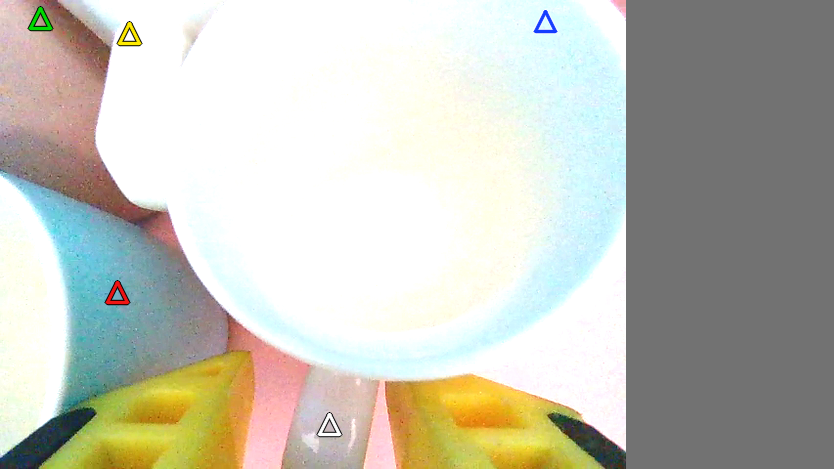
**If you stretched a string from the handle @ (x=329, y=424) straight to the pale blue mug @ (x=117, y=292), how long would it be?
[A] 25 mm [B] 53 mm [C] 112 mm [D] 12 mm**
[B]

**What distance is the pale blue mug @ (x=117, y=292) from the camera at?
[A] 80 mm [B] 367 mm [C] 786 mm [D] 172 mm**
[A]

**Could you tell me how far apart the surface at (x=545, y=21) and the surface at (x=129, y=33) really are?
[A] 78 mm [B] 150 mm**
[A]

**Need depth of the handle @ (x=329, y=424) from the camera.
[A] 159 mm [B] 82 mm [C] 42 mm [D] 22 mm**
[B]

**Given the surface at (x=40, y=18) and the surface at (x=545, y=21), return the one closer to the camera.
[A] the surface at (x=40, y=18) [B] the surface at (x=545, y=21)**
[B]

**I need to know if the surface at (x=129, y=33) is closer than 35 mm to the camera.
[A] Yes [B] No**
[B]

